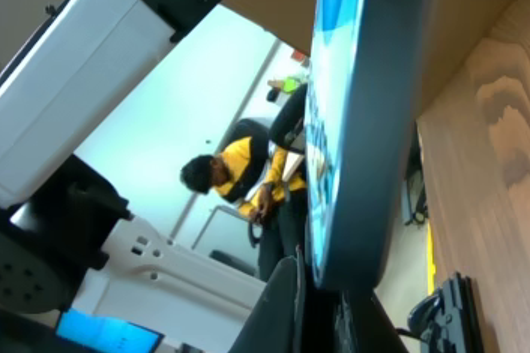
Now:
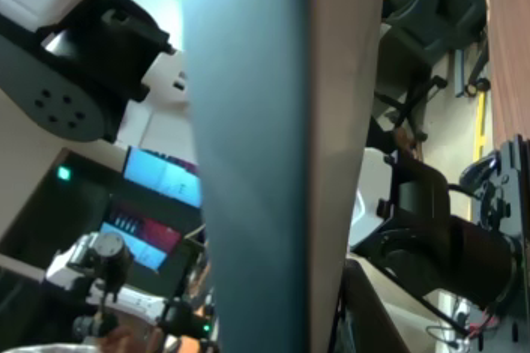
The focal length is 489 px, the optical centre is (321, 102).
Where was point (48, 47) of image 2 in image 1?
[15, 221]
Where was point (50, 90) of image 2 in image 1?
[12, 265]
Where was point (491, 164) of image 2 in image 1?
[436, 303]
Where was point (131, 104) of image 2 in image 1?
[89, 273]
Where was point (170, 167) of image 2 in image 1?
[111, 320]
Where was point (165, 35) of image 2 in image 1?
[125, 201]
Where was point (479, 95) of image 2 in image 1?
[427, 222]
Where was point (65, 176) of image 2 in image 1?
out of view
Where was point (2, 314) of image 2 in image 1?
out of view
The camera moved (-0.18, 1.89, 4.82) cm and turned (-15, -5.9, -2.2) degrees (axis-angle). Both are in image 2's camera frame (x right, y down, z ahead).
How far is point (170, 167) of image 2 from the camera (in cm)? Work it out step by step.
Match in image 1: (111, 320)
Lens distortion: small
With the camera's turn undone = (111, 320) rotated by (15, 5.9, 2.2) degrees = (176, 168)
Parallax in x = 176 − 170 = 6 px, too small to triangulate
Depth by eye ≈ 174.6 cm
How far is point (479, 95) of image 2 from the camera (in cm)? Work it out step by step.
Match in image 1: (427, 222)
Lens distortion: small
With the camera's turn undone = (427, 222) rotated by (15, 5.9, 2.2) degrees = (475, 98)
Parallax in x = 475 − 479 = -4 px, too small to triangulate
Depth by eye ≈ 213.5 cm
